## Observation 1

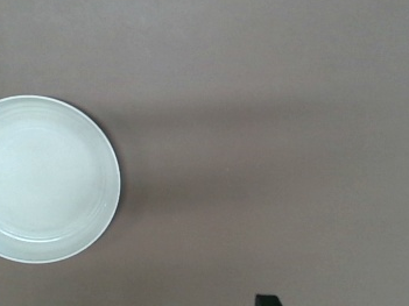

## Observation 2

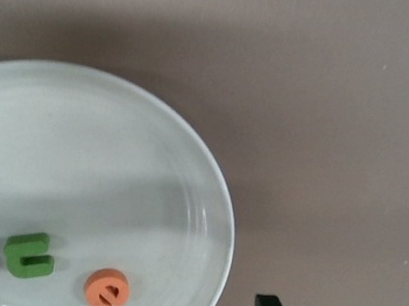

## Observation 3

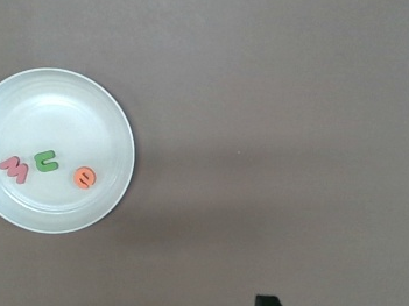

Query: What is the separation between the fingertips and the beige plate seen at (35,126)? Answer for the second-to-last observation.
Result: Close to 0.108 m.
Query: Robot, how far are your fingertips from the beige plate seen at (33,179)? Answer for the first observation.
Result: Looks like 0.391 m.
